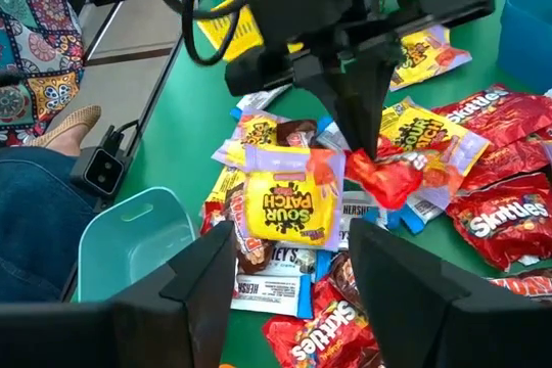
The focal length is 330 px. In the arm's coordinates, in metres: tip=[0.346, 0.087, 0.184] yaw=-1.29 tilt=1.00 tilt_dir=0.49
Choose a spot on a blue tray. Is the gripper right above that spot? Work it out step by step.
Blue tray: at (138, 234)
Spot straight below the gripper: (344, 336)
Error right in the picture ≈ -0.193 m
Error up in the picture ≈ 0.106 m
Picture right, in the arm's axes = (cos(yaw), sin(yaw)) = (cos(-1.29), sin(-1.29)) = (0.277, -0.961)
Picture up, in the arm's axes = (-sin(yaw), cos(yaw)) = (0.961, 0.277)
Move = error right × picture right + error up × picture up = -0.193 × (0.277, -0.961) + 0.106 × (0.961, 0.277) = (0.048, 0.215) m
Target = tip + move = (0.346, 0.087) + (0.048, 0.215) = (0.394, 0.302) m
Length of the move = √(0.048² + 0.215²) = 0.220 m
Lined up (within 0.02 m)? 0.220 ≥ 0.02, so no
